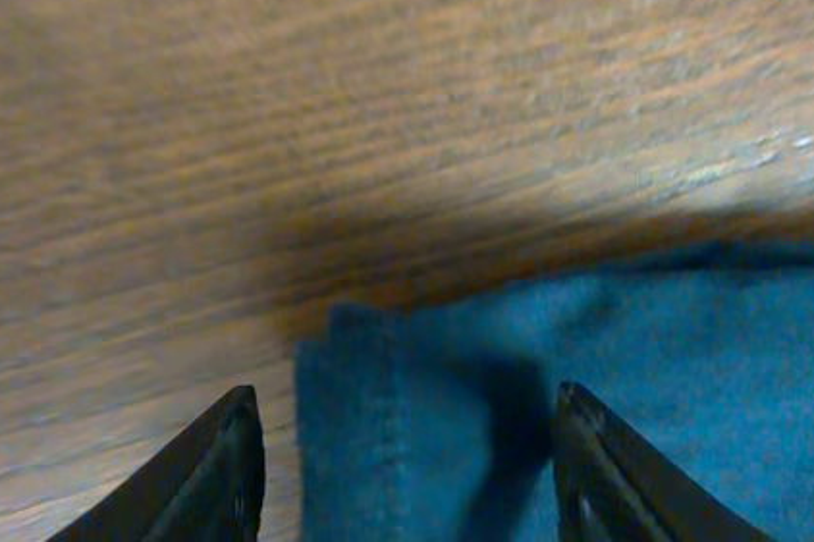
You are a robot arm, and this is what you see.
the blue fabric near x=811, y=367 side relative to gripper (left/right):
right
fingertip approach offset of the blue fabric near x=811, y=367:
28 millimetres
